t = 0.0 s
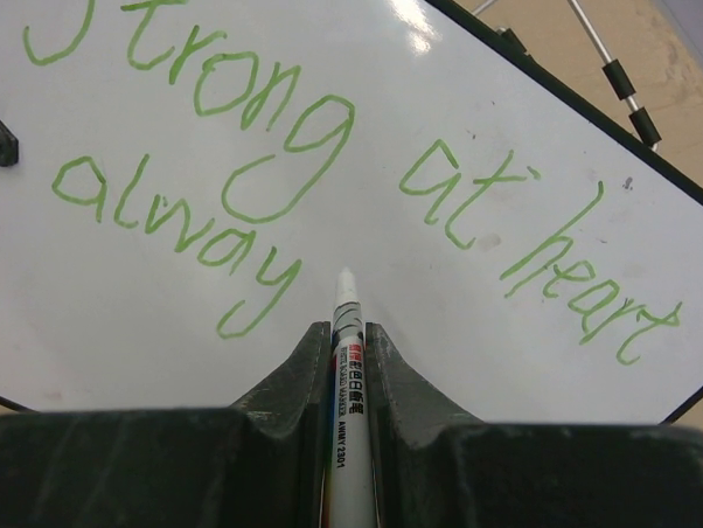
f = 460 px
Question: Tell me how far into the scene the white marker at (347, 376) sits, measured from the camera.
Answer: 117 millimeters

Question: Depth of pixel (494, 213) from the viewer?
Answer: 205 millimeters

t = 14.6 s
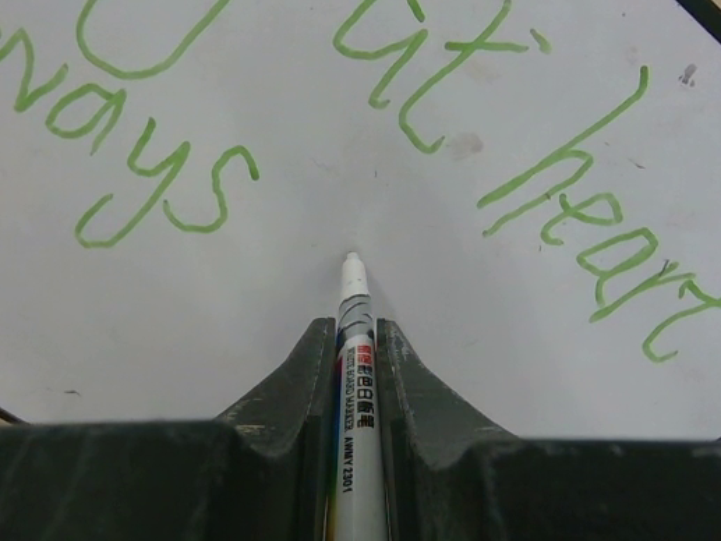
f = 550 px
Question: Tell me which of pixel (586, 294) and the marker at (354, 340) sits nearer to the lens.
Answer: The marker at (354, 340)

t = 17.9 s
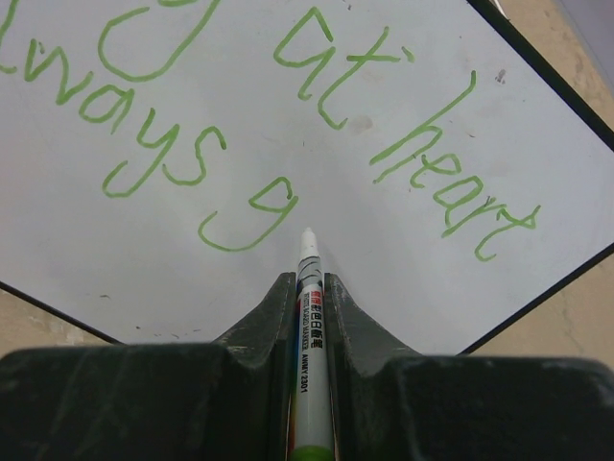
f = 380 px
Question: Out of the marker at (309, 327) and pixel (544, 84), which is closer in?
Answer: The marker at (309, 327)

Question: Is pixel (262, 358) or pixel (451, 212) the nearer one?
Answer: Pixel (262, 358)

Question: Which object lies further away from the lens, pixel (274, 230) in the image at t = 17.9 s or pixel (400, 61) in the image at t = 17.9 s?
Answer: Pixel (274, 230) in the image at t = 17.9 s

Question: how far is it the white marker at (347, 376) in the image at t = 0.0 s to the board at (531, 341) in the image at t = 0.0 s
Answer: 145 millimeters

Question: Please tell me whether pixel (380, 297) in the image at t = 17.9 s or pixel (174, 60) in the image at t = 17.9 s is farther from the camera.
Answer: Pixel (380, 297) in the image at t = 17.9 s

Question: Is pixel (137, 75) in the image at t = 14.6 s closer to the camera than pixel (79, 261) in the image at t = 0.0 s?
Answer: Yes

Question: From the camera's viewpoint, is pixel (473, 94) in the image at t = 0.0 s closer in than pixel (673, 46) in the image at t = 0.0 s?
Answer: Yes

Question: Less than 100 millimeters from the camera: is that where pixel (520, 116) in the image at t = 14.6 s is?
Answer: No

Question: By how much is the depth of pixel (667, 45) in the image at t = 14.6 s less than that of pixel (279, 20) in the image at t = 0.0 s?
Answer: 29 millimeters

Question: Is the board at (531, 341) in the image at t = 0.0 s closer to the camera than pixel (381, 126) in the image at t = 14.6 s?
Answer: No

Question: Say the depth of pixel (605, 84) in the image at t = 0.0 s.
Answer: 434 millimeters

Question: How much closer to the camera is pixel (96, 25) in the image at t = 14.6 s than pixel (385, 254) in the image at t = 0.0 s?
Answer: 51 millimeters

